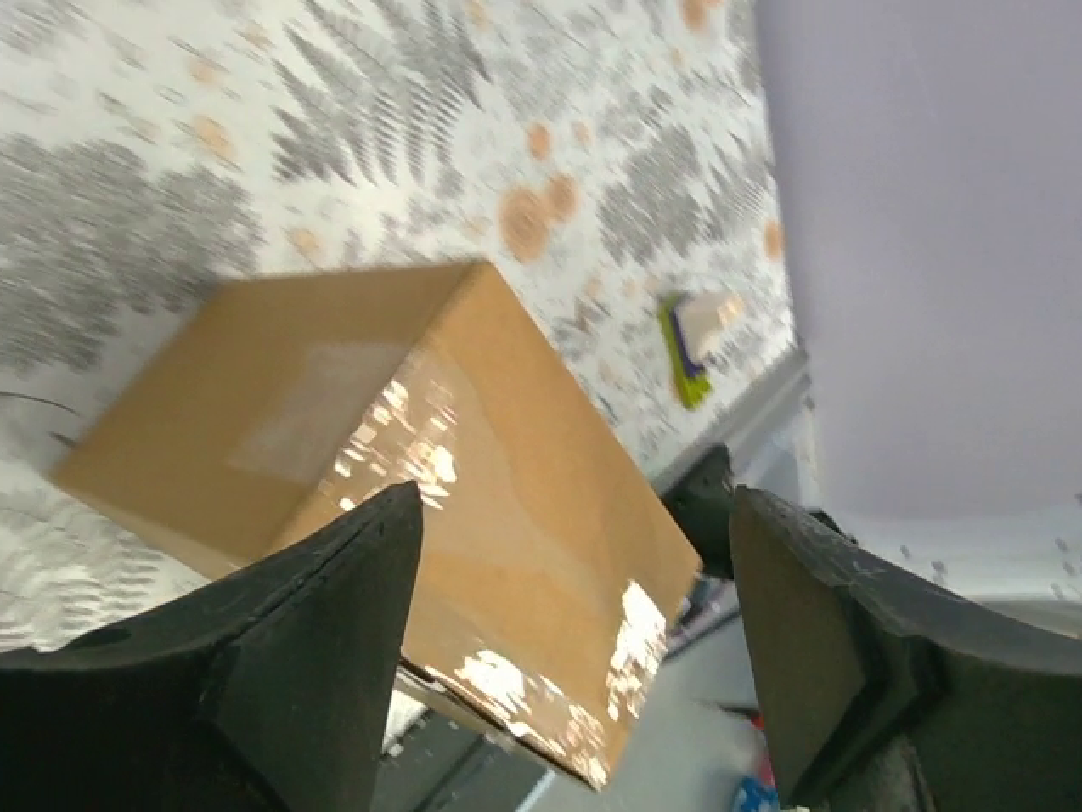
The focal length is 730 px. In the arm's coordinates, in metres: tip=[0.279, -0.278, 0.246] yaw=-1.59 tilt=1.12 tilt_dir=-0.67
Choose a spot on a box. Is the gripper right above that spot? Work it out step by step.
Box: at (345, 383)
Spot straight below the gripper: (363, 468)
Gap right in the picture ≈ 0.009 m, after correcting for the viewing angle (in raw pixels, the point is left of the landing spot)
Gap up in the picture ≈ 0.023 m
Picture right, in the arm's axes = (cos(yaw), sin(yaw)) = (cos(-1.59), sin(-1.59)) = (-0.019, -1.000)
Picture up, in the arm's axes = (-sin(yaw), cos(yaw)) = (1.000, -0.019)
Move = gap right × picture right + gap up × picture up = 0.009 × (-0.019, -1.000) + 0.023 × (1.000, -0.019) = (0.023, -0.009) m
New position = tip + move = (0.279, -0.278) + (0.023, -0.009) = (0.302, -0.287) m
Length of the move = √(0.023² + (-0.009)²) = 0.025 m
Lined up (within 0.02 m)? 0.025 ≥ 0.02, so no
